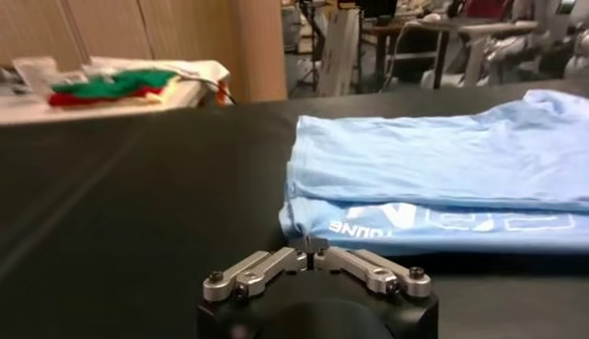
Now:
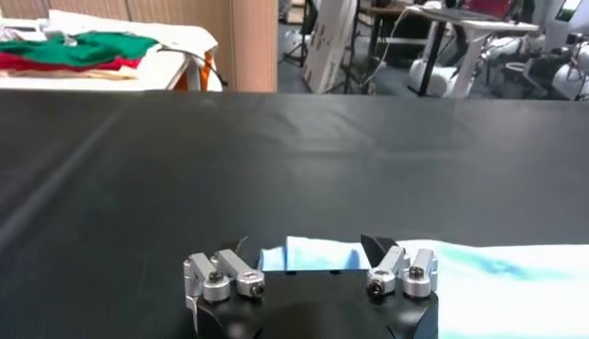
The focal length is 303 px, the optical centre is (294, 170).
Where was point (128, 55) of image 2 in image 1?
[153, 85]
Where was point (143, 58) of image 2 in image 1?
[165, 87]
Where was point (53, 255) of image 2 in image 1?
[102, 218]
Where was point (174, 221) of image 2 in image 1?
[190, 192]
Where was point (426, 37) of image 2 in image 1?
[435, 49]
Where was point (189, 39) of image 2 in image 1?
[203, 70]
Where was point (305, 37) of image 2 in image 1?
[315, 63]
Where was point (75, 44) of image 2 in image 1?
[111, 81]
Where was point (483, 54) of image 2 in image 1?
[488, 57]
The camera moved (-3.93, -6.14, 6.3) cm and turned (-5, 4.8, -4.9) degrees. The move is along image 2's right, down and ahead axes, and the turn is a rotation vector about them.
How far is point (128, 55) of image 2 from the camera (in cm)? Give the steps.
Same point in image 1: (153, 85)
Lens distortion: small
Corrected for the turn = (153, 85) rotated by (5, -4.8, 4.9) degrees = (125, 37)
Shift in y = 37 - 55 = -18 px
Pixels from centre = 37 - 170 = -133 px
Depth = (focal length × move down - pixels from centre × move ahead) / shift = (303 × (-6.14) - (-133) × 6.3) / (-18) = (-1860.42 - (-837.9)) / (-18) = -1022.52 / (-18) = 56.8 cm
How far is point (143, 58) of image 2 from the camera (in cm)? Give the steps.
Same point in image 1: (165, 87)
Lens distortion: small
Corrected for the turn = (165, 87) rotated by (5, -4.8, 4.9) degrees = (139, 41)
Shift in y = 41 - 58 = -17 px
Pixels from centre = 41 - 170 = -129 px
Depth = (focal length × move down - pixels from centre × move ahead) / shift = (303 × (-6.14) - (-129) × 6.3) / (-17) = (-1860.42 - (-812.7)) / (-17) = -1047.72 / (-17) = 61.6 cm
